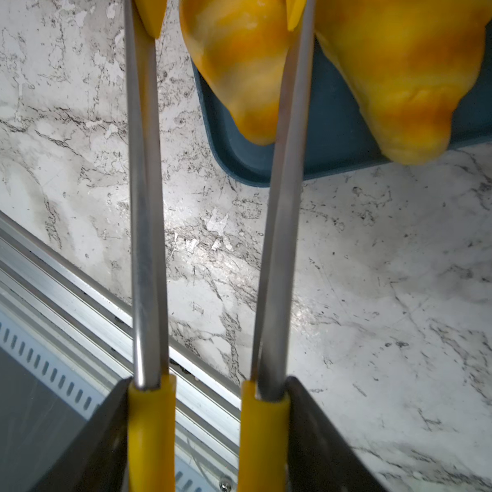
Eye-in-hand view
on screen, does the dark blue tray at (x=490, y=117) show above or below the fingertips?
Above

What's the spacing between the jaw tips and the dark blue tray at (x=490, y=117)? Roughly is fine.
About 19cm

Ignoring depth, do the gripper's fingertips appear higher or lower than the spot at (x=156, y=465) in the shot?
Higher

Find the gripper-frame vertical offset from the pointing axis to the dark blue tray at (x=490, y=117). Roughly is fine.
Up: 8cm

